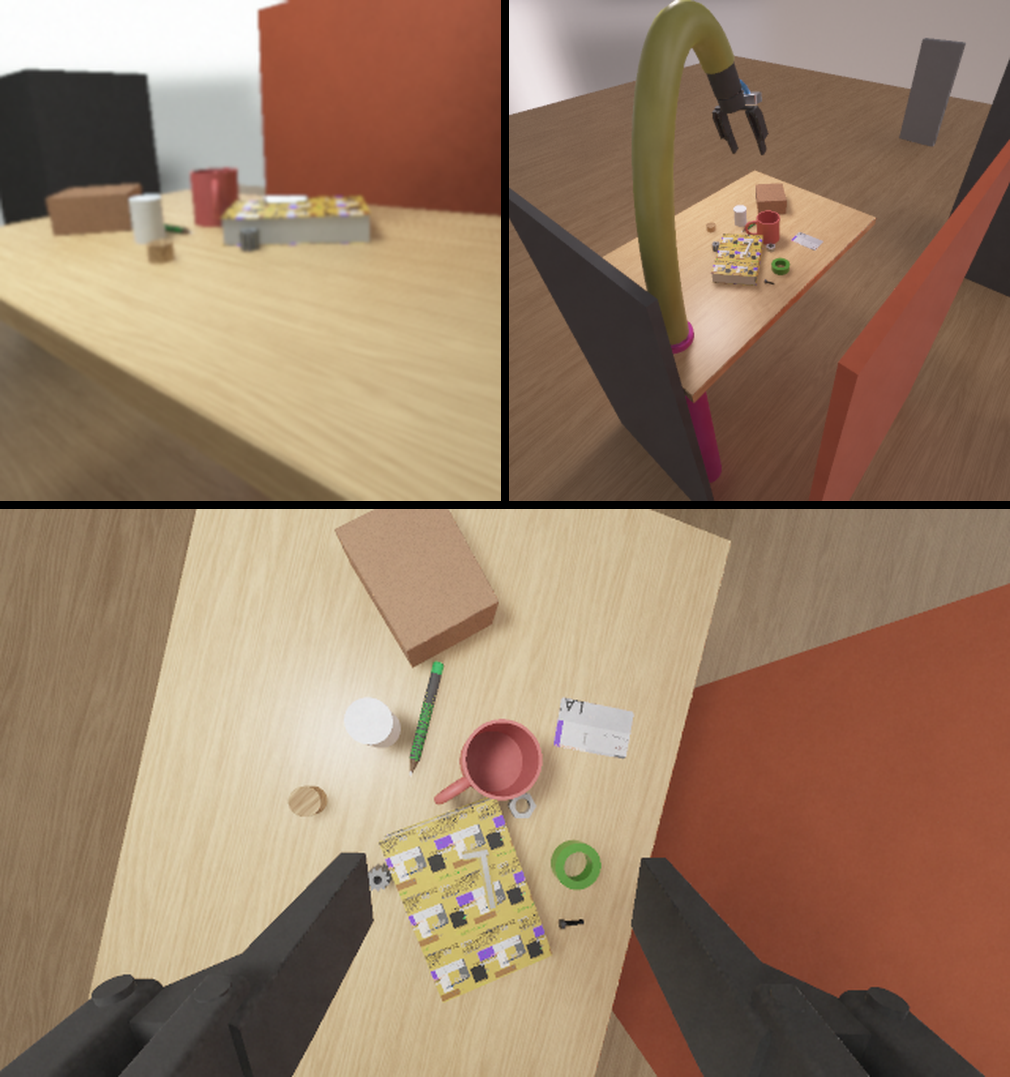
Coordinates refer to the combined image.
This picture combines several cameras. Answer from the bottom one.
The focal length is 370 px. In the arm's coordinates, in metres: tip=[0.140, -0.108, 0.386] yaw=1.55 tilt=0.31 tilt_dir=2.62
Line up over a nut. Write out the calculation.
Nut: at (527, 811)
Spot straight below the gripper: (462, 802)
Gap right in the picture ≈ 0.069 m
Gap up in the picture ≈ -0.009 m
Picture right, in the arm's axes = (cos(yaw), sin(yaw)) = (cos(1.55), sin(1.55)) = (0.021, 1.000)
Picture up, in the arm's axes = (-sin(yaw), cos(yaw)) = (-1.000, 0.021)
Move = gap right × picture right + gap up × picture up = 0.069 × (0.021, 1.000) + (-0.009) × (-1.000, 0.021) = (0.010, 0.069) m
New position = tip + move = (0.140, -0.108) + (0.010, 0.069) = (0.150, -0.039) m
Distance to move = √(0.010² + 0.069²) = 0.070 m
Lined up to begin with (within 0.02 m)? 0.070 ≥ 0.02, so no
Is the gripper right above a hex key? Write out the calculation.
Hex key: at (485, 873)
Spot straight below the gripper: (462, 802)
Gap right in the picture ≈ 0.021 m
Gap up in the picture ≈ -0.066 m
Picture right, in the arm's axes = (cos(yaw), sin(yaw)) = (cos(1.55), sin(1.55)) = (0.021, 1.000)
Picture up, in the arm's axes = (-sin(yaw), cos(yaw)) = (-1.000, 0.021)
Move = gap right × picture right + gap up × picture up = 0.021 × (0.021, 1.000) + (-0.066) × (-1.000, 0.021) = (0.066, 0.020) m
New position = tip + move = (0.140, -0.108) + (0.066, 0.020) = (0.206, -0.088) m
Distance to move = √(0.066² + 0.020²) = 0.069 m
Lined up (within 0.02 m)? 0.069 ≥ 0.02, so no
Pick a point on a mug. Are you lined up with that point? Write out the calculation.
Mug: at (497, 762)
Spot straight below the gripper: (462, 802)
Gap right in the picture ≈ 0.037 m
Gap up in the picture ≈ 0.044 m
Picture right, in the arm's axes = (cos(yaw), sin(yaw)) = (cos(1.55), sin(1.55)) = (0.021, 1.000)
Picture up, in the arm's axes = (-sin(yaw), cos(yaw)) = (-1.000, 0.021)
Move = gap right × picture right + gap up × picture up = 0.037 × (0.021, 1.000) + 0.044 × (-1.000, 0.021) = (-0.043, 0.038) m
New position = tip + move = (0.140, -0.108) + (-0.043, 0.038) = (0.097, -0.070) m
Distance to move = √((-0.043)² + 0.038²) = 0.057 m
Lined up (within 0.02 m)? 0.057 ≥ 0.02, so no
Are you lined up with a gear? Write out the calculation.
Gear: at (378, 880)
Spot straight below the gripper: (462, 802)
Gap right in the picture ≈ -0.085 m
Gap up in the picture ≈ -0.080 m
Picture right, in the arm's axes = (cos(yaw), sin(yaw)) = (cos(1.55), sin(1.55)) = (0.021, 1.000)
Picture up, in the arm's axes = (-sin(yaw), cos(yaw)) = (-1.000, 0.021)
Move = gap right × picture right + gap up × picture up = -0.085 × (0.021, 1.000) + (-0.080) × (-1.000, 0.021) = (0.078, -0.087) m
New position = tip + move = (0.140, -0.108) + (0.078, -0.087) = (0.218, -0.195) m
Distance to move = √(0.078² + (-0.087)²) = 0.117 m
Lined up (within 0.02 m)? 0.117 ≥ 0.02, so no
